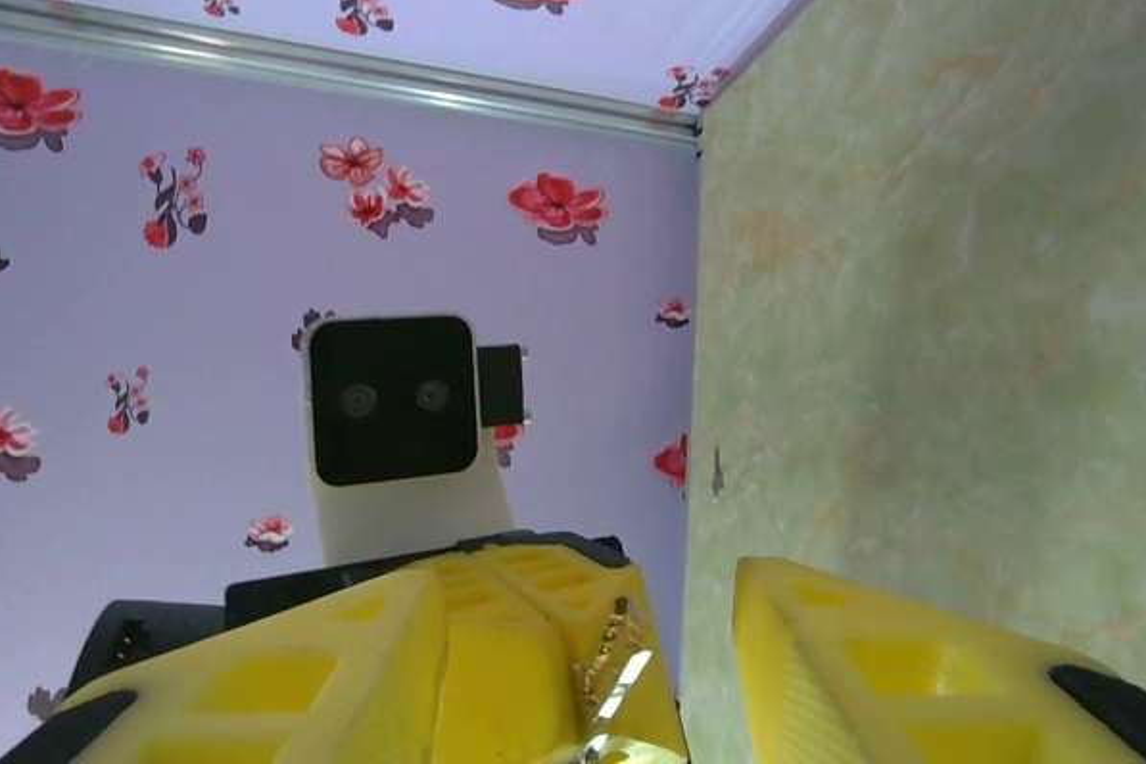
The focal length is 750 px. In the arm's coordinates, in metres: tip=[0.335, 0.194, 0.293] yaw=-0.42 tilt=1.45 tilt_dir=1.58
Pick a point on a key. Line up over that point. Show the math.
Key: at (615, 672)
Going straight down, the gripper lands: right of the image
Error right in the image: about -0.020 m
Error up in the image: about -0.004 m
Image right, in the arm's axes = (cos(yaw), sin(yaw)) = (cos(-0.42), sin(-0.42)) = (0.913, -0.408)
Image up, in the arm's axes = (-sin(yaw), cos(yaw)) = (0.408, 0.913)
Move = error right * image right + error up * image up = -0.020 * (0.913, -0.408) + (-0.004) * (0.408, 0.913) = (-0.020, 0.005) m
New position = tip + move = (0.335, 0.194) + (-0.020, 0.005) = (0.315, 0.199) m
Distance to move = sqrt((-0.020)^2 + 0.005^2) = 0.021 m
Lined up before the move (within 0.02 m)? 0.021 >= 0.02, so no
